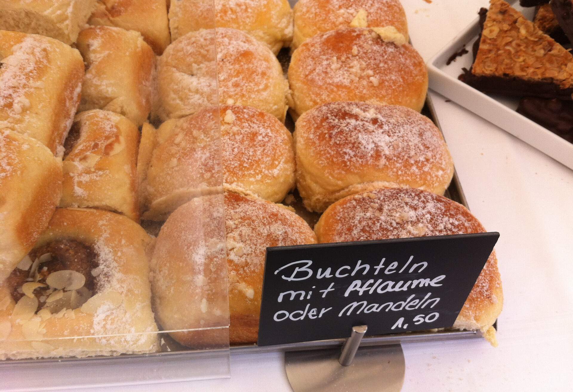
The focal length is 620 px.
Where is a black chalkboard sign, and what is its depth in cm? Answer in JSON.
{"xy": [368, 286], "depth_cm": 25.4}
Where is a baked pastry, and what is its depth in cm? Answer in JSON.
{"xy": [417, 223], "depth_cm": 31.4}
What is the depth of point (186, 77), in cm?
35.4
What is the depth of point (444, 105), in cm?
43.7
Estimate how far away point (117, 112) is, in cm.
31.7
